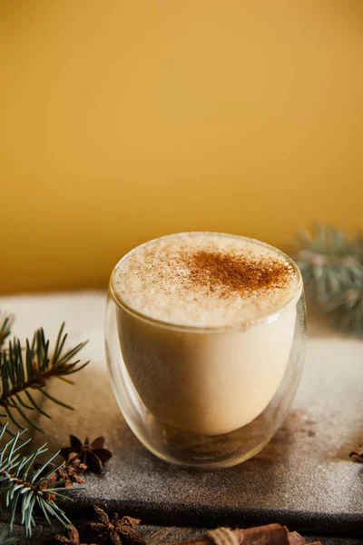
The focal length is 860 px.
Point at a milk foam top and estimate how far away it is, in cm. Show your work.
Location: (206, 280)
Edges: (112, 280), (300, 282)
Size in the image = sqrt((300 - 112)^2 + (282 - 280)^2) = 188 px
True size ≈ 8.1 cm
Distance = focal length * true size / size in the image = 860 * 8.1 / 188 = 37.1 cm
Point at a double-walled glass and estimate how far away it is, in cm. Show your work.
Location: (205, 381)
Edges: (112, 384), (299, 375)
Size in the image = sqrt((299 - 112)^2 + (384 - 375)^2) = 187 px
True size ≈ 8.1 cm
Distance = focal length * true size / size in the image = 860 * 8.1 / 187 = 37.3 cm
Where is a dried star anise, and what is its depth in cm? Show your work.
Location: (87, 453)
Edges: (61, 449), (110, 457)
Size in the image = sqrt((110 - 61)^2 + (457 - 449)^2) = 50 px
True size ≈ 2.3 cm
Distance = focal length * true size / size in the image = 860 * 2.3 / 50 = 39.6 cm
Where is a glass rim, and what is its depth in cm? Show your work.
Location: (217, 327)
Edges: (110, 294), (302, 289)
Size in the image = sqrt((302 - 110)^2 + (294 - 289)^2) = 192 px
True size ≈ 7.9 cm
Distance = focal length * true size / size in the image = 860 * 7.9 / 192 = 35.4 cm
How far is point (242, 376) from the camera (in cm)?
36.1
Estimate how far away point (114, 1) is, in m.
0.50
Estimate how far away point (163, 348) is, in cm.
35.3
